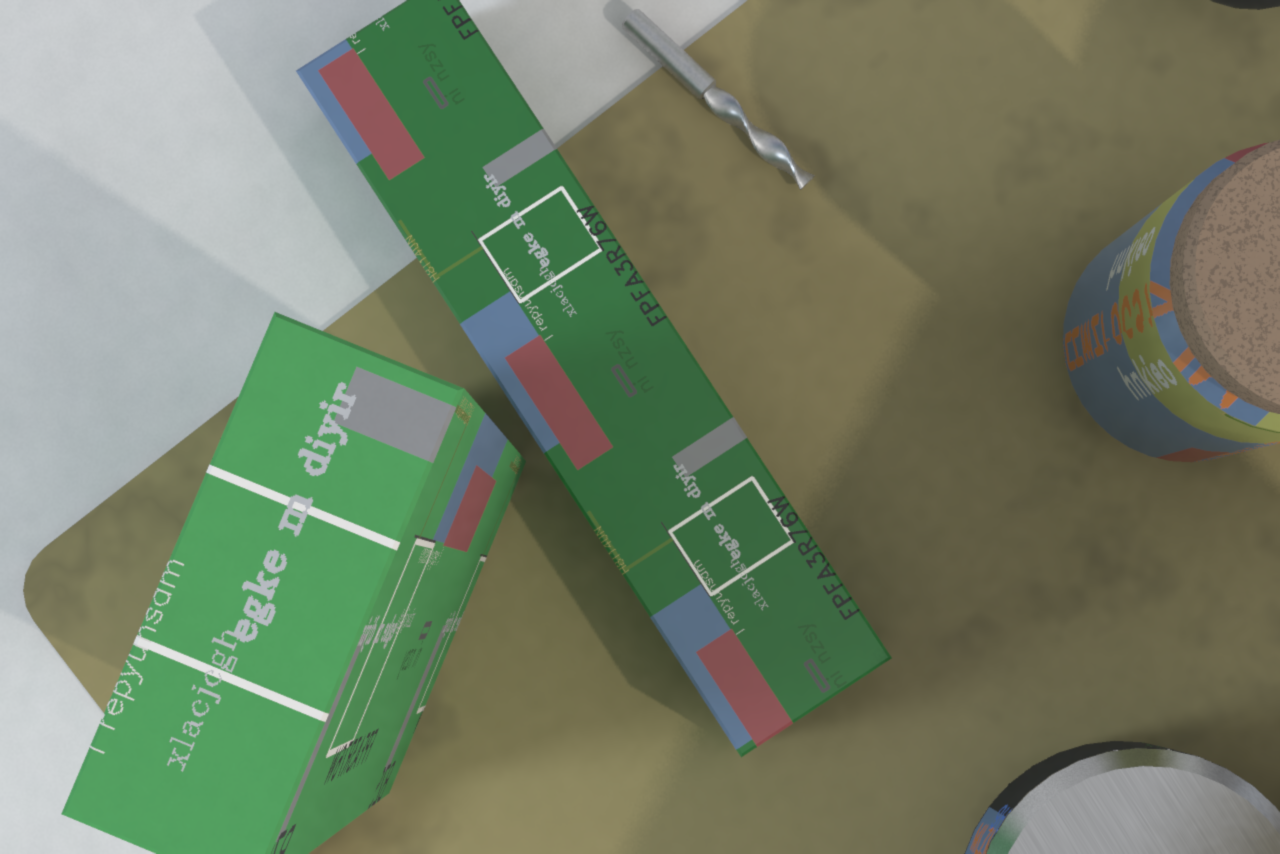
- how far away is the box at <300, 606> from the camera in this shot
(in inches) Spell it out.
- fourteen inches
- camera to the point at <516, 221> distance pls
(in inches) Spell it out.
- twenty inches
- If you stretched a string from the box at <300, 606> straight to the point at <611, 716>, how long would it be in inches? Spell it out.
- eight inches
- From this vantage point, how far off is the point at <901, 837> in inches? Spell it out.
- twenty-one inches
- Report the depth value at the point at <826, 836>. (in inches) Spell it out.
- twenty-one inches
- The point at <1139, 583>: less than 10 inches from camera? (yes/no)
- no
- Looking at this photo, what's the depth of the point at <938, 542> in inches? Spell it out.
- twenty-one inches
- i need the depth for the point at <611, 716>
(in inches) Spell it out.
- twenty-one inches
